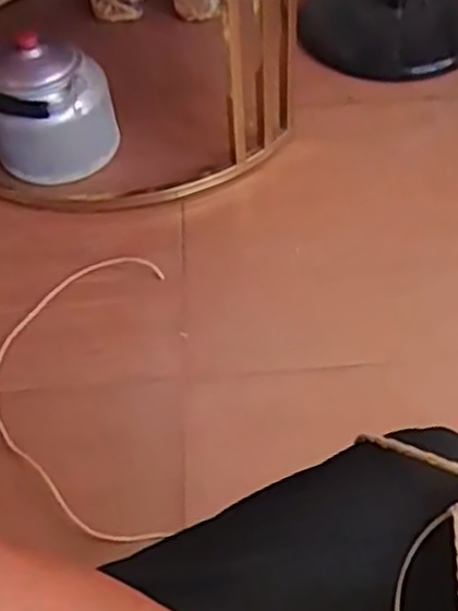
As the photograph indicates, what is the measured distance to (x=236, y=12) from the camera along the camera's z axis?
1323mm

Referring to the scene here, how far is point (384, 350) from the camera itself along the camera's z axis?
3.475ft

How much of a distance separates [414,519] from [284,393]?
0.61 meters

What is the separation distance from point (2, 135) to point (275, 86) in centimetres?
46.1

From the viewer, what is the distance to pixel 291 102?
1368mm

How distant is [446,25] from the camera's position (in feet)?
4.96

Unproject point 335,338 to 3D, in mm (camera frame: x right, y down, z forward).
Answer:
(151, 48, 1085)

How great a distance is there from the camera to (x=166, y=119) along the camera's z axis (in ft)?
4.52

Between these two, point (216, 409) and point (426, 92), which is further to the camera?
point (426, 92)

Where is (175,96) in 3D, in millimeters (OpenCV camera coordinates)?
(-93, -363, 1399)

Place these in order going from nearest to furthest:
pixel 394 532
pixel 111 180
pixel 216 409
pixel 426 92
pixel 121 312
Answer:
pixel 394 532 < pixel 216 409 < pixel 121 312 < pixel 111 180 < pixel 426 92

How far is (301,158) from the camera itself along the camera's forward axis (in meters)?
1.35

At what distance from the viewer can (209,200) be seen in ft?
4.21

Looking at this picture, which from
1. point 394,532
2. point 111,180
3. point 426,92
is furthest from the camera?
point 426,92

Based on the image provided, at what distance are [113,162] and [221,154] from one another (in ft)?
0.62

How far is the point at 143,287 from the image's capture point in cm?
116.4

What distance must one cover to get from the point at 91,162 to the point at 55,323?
0.31 metres

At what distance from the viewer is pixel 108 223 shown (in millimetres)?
1232

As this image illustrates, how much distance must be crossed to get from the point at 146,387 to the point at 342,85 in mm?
696

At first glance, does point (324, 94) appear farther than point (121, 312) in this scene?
Yes

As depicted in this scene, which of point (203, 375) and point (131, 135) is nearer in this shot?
point (203, 375)

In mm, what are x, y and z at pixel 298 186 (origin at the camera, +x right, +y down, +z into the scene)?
(119, -200, 1329)

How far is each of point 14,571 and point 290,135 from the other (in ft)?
3.69
